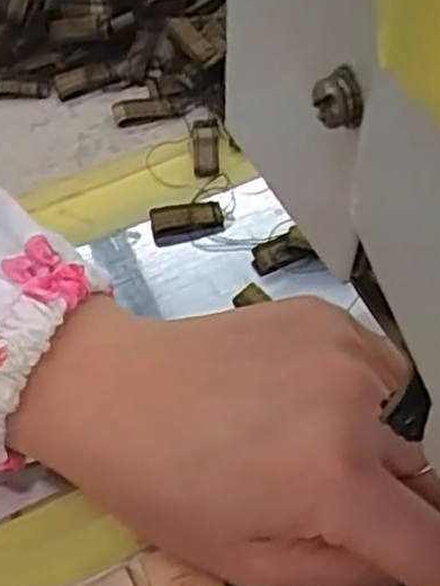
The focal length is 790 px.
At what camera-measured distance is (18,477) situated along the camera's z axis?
230 mm

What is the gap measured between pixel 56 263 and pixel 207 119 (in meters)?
0.124

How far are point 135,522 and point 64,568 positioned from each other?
0.098 ft

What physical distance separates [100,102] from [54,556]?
183 millimetres

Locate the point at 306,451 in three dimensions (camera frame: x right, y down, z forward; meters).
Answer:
(0.019, 0.035, 0.176)

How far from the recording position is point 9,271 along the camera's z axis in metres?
0.205

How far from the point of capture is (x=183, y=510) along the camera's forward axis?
184 mm

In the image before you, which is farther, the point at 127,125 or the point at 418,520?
the point at 127,125

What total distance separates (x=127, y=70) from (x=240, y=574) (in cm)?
21.2

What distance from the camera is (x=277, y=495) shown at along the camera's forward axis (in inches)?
6.93

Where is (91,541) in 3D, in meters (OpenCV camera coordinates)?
(-0.036, 0.070, 0.220)

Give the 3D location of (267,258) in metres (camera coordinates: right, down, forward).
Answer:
(0.016, -0.012, 0.275)

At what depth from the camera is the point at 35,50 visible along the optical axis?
12.76 inches

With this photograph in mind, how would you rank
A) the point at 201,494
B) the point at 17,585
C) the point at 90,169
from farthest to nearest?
the point at 90,169
the point at 17,585
the point at 201,494

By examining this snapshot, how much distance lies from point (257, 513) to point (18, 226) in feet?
0.324

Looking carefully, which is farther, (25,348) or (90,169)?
(90,169)

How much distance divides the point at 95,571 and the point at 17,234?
0.096 m

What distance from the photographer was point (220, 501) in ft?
0.587

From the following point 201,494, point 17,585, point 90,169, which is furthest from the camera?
point 90,169

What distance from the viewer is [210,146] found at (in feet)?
0.996

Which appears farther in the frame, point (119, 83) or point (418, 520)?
point (119, 83)

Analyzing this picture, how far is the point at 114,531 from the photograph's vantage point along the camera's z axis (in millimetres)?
222

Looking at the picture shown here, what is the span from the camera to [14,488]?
0.757 feet
